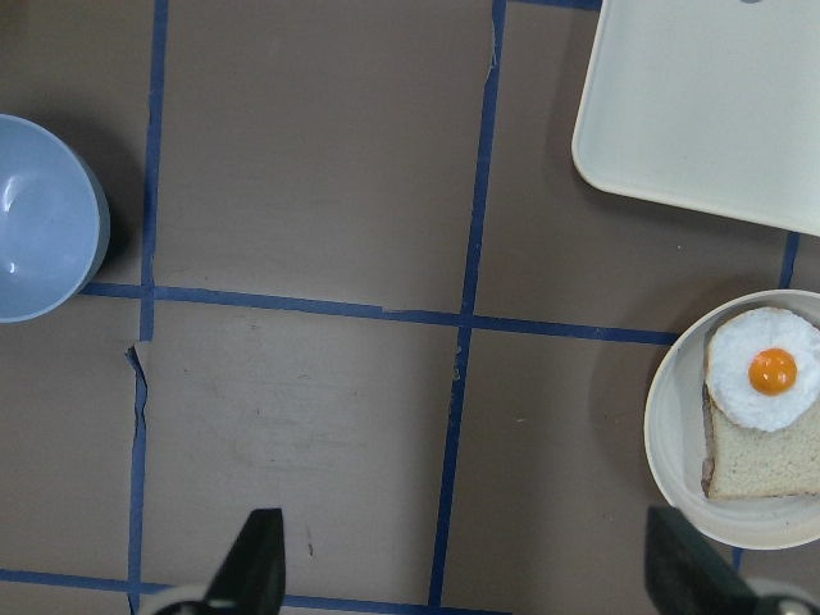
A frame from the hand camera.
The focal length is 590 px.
From the tips of the fingers, how far is it to the fried egg at 764,352?
0.363 m.

Before grasping the bread at 750,461, should you move the gripper right?
Yes.

